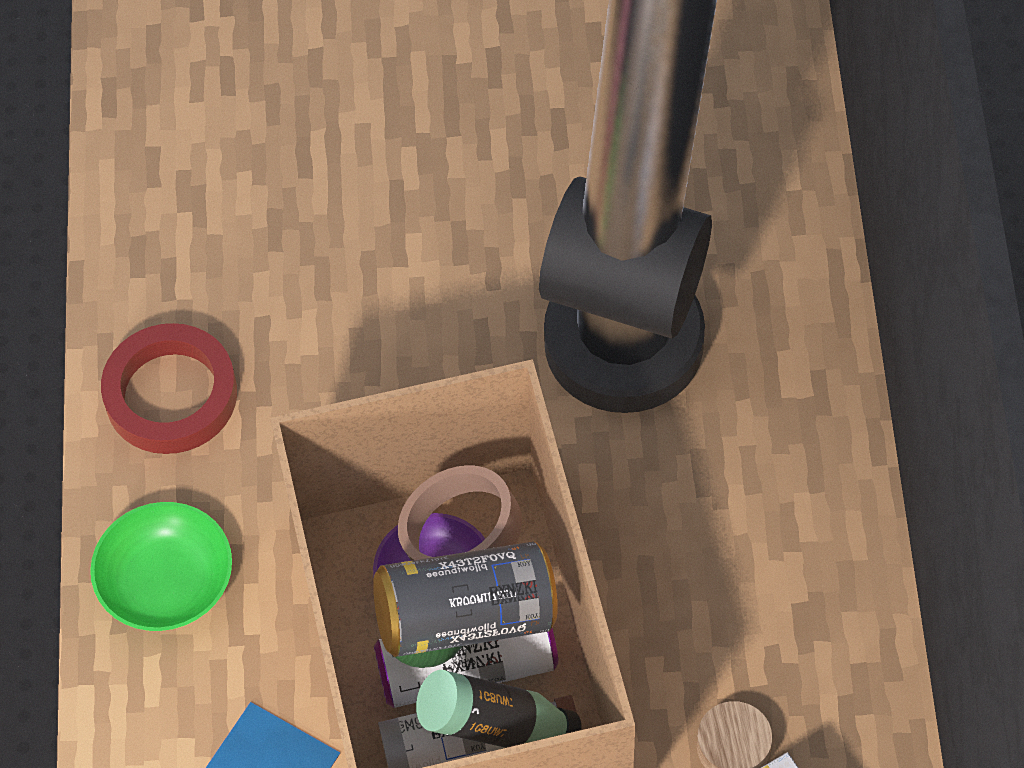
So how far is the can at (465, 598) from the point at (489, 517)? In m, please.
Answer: About 0.23 m.
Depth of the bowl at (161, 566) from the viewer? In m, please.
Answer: About 2.10 m.
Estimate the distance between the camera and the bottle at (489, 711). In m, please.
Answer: About 1.90 m.
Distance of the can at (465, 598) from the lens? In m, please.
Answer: About 1.89 m.
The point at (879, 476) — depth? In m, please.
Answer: About 2.13 m.
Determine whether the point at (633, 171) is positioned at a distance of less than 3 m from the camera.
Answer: Yes.
